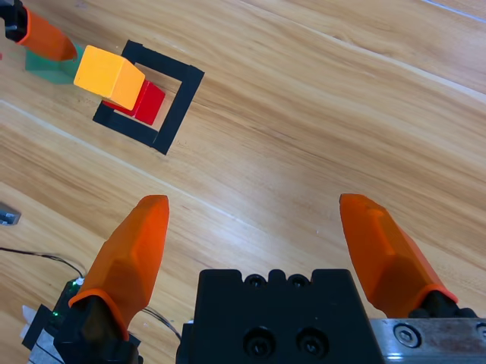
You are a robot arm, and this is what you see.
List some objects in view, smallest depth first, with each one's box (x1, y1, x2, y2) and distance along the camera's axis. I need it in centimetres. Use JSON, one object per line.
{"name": "yellow cube", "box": [74, 46, 145, 110], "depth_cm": 26.0}
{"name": "red block", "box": [103, 80, 166, 125], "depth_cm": 31.1}
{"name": "green block", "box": [25, 44, 84, 84], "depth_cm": 31.7}

